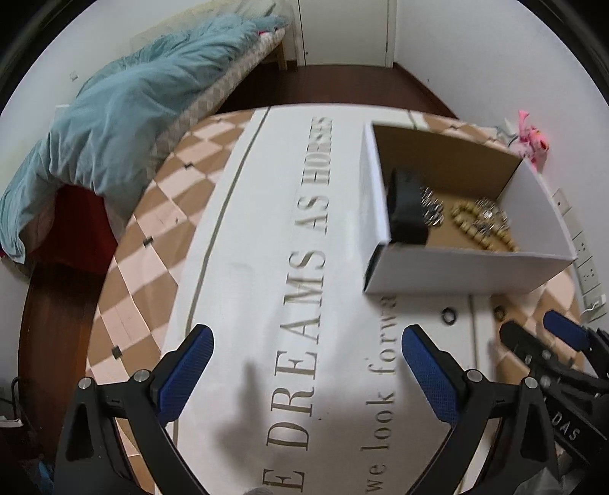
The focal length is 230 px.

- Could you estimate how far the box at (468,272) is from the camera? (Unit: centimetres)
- ~12.1 cm
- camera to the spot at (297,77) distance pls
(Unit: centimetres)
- ~149.0 cm
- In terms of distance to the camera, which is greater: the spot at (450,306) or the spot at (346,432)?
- the spot at (450,306)
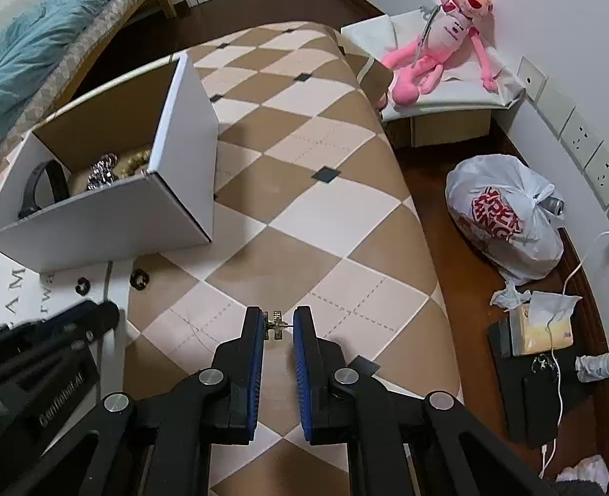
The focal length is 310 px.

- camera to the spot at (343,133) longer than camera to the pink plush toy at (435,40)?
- no
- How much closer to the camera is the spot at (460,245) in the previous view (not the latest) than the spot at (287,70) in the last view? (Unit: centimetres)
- 8.2 cm
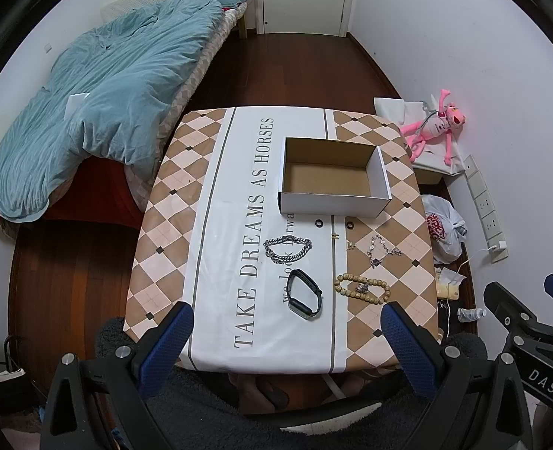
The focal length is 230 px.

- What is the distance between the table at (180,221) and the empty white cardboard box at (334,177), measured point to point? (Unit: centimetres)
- ~30.7 cm
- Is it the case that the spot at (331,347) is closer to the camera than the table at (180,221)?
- yes
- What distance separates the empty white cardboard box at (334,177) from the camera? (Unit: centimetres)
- ~43.2 cm
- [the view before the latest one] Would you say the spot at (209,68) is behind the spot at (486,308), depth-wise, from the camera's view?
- no
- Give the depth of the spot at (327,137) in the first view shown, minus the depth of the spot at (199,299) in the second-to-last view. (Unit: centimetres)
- 9.4 cm
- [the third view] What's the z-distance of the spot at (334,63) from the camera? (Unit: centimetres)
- ~145.8 cm
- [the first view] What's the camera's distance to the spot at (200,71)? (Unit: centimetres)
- ~37.0 cm
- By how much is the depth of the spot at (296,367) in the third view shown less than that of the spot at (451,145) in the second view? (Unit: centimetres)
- 43.4 cm
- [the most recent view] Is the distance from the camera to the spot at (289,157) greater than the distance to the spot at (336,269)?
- yes
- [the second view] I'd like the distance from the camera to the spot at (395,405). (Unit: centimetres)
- ~7.2 cm
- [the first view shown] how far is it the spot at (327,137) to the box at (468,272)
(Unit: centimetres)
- ~22.9 cm
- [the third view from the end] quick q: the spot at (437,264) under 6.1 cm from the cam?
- no
